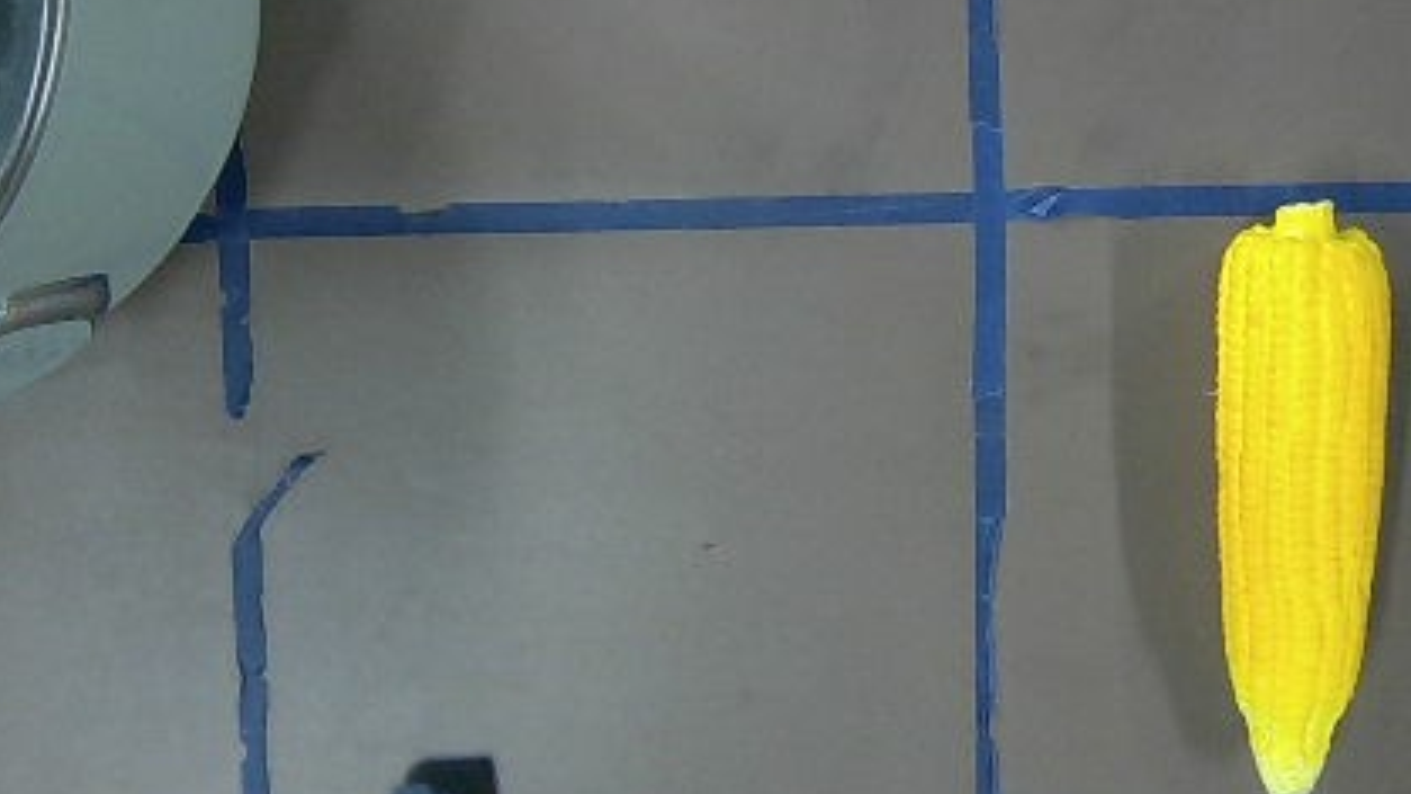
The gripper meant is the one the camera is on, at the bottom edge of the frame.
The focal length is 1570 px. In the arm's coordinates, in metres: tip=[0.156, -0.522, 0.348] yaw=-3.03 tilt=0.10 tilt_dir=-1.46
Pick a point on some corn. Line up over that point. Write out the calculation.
Corn: pixel (1304, 292)
Going straight down, the gripper lands at: (900, 395)
Gap right in the picture ≈ 0.119 m
Gap up in the picture ≈ 0.033 m
Picture right, in the arm's axes = (cos(yaw), sin(yaw)) = (cos(-3.03), sin(-3.03)) = (-0.994, -0.111)
Picture up, in the arm's axes = (-sin(yaw), cos(yaw)) = (0.111, -0.994)
Move = gap right × picture right + gap up × picture up = 0.119 × (-0.994, -0.111) + 0.033 × (0.111, -0.994) = (-0.115, -0.046) m
New position = tip + move = (0.156, -0.522) + (-0.115, -0.046) = (0.041, -0.568) m
Distance to move = √((-0.115)² + (-0.046)²) = 0.124 m
Lined up before the move (within 0.02 m)? 0.124 ≥ 0.02, so no
